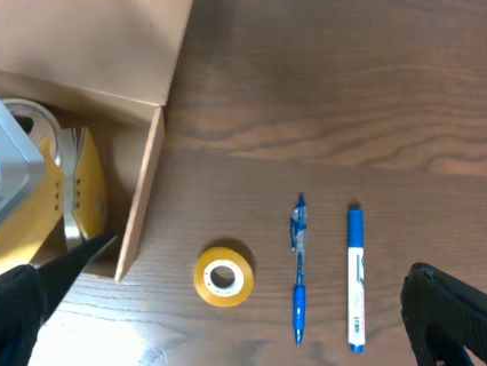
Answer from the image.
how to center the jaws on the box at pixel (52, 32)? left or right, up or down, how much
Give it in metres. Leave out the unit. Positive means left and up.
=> +0.133, +0.041
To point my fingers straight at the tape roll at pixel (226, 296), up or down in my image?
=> down
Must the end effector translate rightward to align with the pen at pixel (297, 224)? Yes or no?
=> yes
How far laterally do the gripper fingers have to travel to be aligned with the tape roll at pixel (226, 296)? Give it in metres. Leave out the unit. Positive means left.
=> -0.006
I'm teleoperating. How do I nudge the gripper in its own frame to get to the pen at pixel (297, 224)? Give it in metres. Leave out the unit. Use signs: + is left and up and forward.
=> -0.078, -0.147, +0.244
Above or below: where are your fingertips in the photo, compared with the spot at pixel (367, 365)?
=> above
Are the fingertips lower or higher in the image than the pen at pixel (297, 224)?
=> lower
